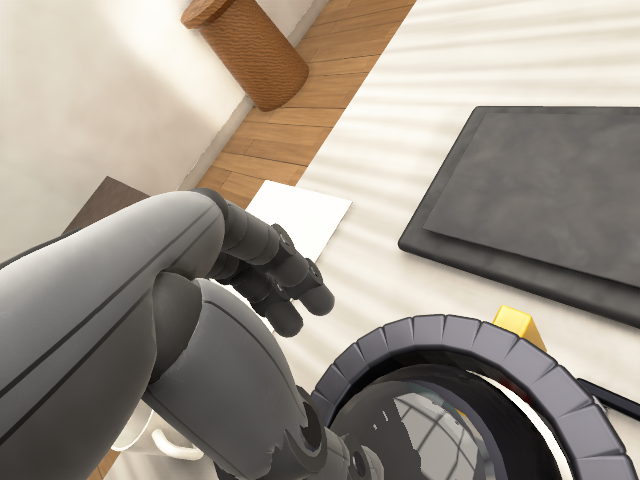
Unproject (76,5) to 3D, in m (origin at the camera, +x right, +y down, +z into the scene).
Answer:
(-1.220, -1.175, 1.932)

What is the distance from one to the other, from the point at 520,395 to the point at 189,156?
2568mm

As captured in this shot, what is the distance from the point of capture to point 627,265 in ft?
1.008

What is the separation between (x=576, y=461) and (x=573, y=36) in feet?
1.749

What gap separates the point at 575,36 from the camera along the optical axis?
0.488m

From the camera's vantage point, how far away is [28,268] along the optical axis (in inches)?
2.69

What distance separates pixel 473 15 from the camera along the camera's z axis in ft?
2.042

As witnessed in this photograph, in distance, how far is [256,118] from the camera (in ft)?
8.492

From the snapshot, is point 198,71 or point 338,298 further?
point 198,71

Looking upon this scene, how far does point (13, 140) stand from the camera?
190.0 cm

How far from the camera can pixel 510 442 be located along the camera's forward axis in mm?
150

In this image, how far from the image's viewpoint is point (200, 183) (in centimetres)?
256.1

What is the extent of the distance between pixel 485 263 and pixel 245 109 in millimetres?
2568

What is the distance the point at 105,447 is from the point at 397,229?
0.448m

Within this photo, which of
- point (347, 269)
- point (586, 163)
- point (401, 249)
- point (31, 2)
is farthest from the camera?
point (31, 2)

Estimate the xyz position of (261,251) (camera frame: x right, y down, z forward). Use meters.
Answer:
(-0.024, 0.005, 0.159)

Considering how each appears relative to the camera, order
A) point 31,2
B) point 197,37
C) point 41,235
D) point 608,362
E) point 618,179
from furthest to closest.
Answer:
point 197,37, point 41,235, point 31,2, point 618,179, point 608,362

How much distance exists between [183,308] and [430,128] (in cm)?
53.0

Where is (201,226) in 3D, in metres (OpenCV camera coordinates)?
(-0.033, -0.004, 0.109)

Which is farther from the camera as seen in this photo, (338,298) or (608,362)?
(338,298)

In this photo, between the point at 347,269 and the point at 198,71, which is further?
the point at 198,71

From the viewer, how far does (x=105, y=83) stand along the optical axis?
6.880 feet

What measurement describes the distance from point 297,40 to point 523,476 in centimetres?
309.8
